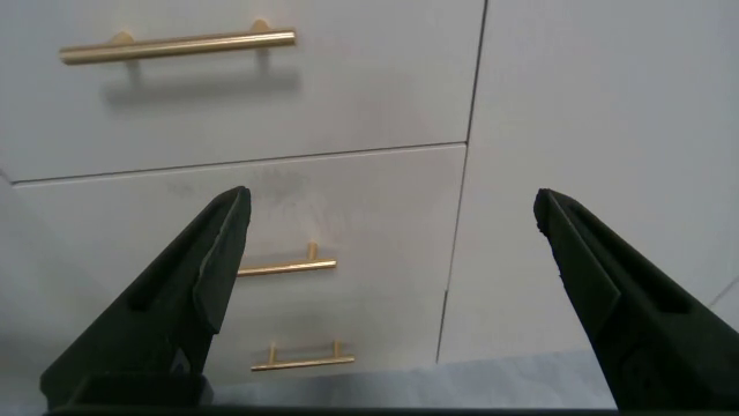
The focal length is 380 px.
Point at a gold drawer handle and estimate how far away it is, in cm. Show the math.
Location: (121, 50)
Edge pixels: (59, 51), (294, 31)
Size in pixels = √((294 - 59)² + (51 - 31)²) = 236 px
Actual size ≈ 15.3 cm
Distance from the camera = focal length · actual size / size in pixels = 380 · 15.3 / 236 = 24.6 cm
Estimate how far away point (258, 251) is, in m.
0.438
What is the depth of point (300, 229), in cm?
42.3
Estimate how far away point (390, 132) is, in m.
0.351
